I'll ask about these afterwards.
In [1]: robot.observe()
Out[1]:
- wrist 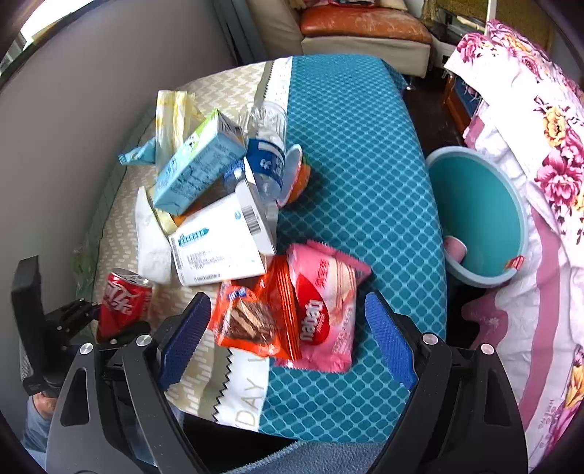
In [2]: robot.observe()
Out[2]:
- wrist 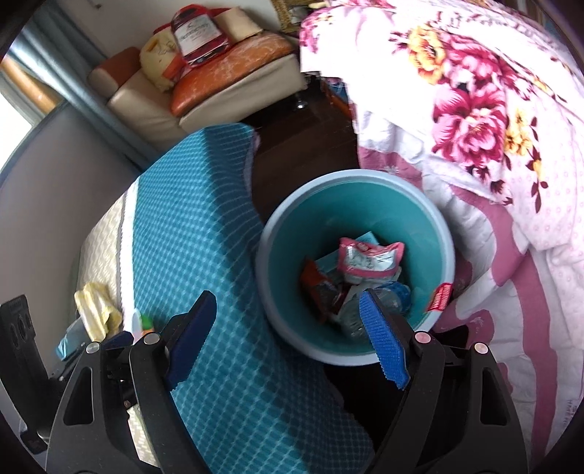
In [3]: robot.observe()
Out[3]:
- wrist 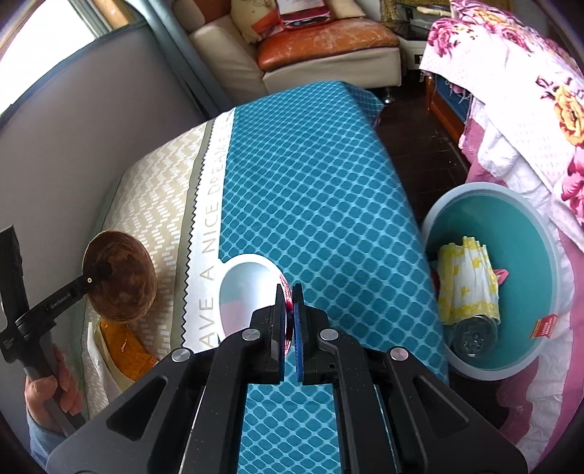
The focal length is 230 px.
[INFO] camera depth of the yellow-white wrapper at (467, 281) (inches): 9
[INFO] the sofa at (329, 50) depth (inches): 27
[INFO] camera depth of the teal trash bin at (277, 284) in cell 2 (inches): 12
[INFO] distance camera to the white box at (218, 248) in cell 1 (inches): 7
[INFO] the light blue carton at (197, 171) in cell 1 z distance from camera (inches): 8
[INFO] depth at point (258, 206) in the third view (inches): 9
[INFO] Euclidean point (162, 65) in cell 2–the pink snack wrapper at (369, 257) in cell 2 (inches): 54
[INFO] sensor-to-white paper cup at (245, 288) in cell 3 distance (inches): 5
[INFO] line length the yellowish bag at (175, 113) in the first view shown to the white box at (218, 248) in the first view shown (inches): 7
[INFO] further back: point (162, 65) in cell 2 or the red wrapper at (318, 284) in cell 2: point (162, 65) in cell 2
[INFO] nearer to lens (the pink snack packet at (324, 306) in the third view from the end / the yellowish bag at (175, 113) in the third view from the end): pink snack packet
